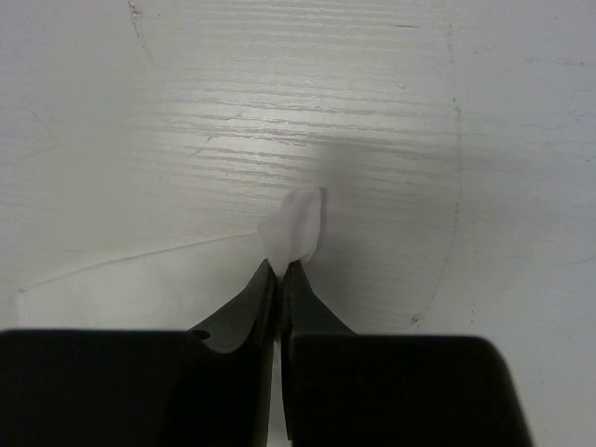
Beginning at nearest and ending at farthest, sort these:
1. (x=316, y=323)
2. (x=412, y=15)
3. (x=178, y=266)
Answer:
(x=316, y=323), (x=412, y=15), (x=178, y=266)

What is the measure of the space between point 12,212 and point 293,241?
4.80 inches

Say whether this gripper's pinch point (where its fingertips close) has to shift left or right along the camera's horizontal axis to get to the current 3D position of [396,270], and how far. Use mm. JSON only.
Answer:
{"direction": "right", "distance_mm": 46}

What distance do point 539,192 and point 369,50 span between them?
3.35 inches

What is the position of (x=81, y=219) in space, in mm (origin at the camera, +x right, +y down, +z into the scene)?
(-92, -4, 154)

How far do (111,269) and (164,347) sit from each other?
0.464 ft

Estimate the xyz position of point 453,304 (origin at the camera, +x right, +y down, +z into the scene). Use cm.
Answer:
(6.4, 3.1, 14.9)

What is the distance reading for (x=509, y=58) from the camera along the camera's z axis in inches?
5.23

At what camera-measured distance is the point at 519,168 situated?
0.139 metres

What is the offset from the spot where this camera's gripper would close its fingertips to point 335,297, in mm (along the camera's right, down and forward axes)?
(22, 12, 3)

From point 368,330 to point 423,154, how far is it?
0.246ft

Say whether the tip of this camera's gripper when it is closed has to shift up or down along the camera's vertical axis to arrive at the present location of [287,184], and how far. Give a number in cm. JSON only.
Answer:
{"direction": "up", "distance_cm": 3.4}

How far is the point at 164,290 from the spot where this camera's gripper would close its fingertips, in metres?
0.053

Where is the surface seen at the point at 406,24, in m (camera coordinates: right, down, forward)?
(0.040, -0.075, 0.133)

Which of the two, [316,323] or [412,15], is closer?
[316,323]

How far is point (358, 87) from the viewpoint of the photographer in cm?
13.8

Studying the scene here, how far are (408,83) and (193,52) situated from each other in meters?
0.083

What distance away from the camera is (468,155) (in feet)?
0.457

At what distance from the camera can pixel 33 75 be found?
0.474 ft

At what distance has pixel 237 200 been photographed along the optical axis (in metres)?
0.148

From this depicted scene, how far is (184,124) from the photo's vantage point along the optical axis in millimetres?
144

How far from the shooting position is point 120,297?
15.8 cm

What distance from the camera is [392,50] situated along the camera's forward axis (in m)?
0.135

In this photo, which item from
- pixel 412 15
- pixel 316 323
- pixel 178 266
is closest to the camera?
pixel 316 323

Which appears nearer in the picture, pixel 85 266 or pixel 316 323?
pixel 316 323

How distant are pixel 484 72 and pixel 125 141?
142mm

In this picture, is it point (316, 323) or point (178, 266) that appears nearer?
point (316, 323)
